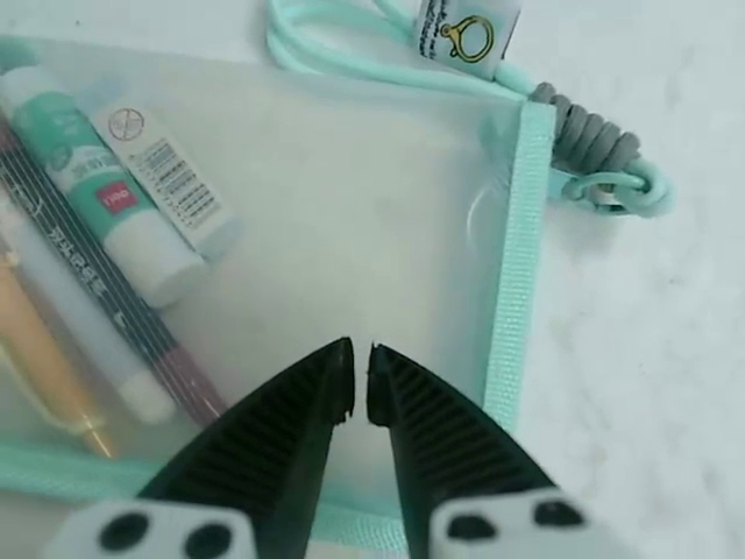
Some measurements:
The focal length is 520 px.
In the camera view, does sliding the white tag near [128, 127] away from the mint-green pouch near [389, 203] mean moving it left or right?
left
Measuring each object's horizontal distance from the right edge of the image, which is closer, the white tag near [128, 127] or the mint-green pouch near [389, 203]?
the mint-green pouch
